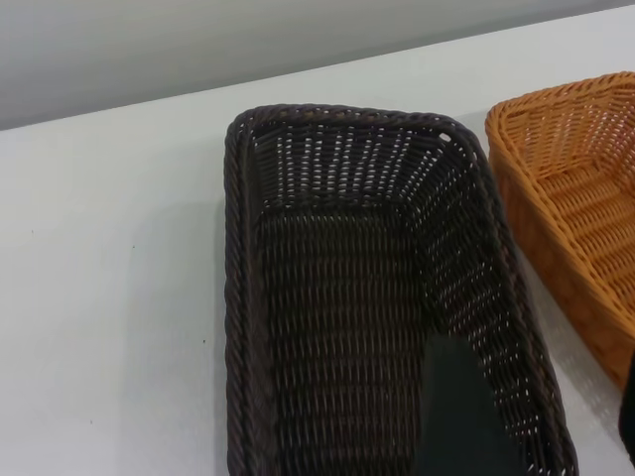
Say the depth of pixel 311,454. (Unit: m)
I'd estimate 0.421 metres.
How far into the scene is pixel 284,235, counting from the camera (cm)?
Roughly 52.3 centimetres.
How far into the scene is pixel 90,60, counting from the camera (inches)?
Its depth is about 24.2 inches.
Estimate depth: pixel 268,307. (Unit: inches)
Roughly 19.3 inches.
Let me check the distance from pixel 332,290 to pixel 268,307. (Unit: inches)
Roughly 2.1 inches.
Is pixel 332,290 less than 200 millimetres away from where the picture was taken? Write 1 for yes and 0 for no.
0
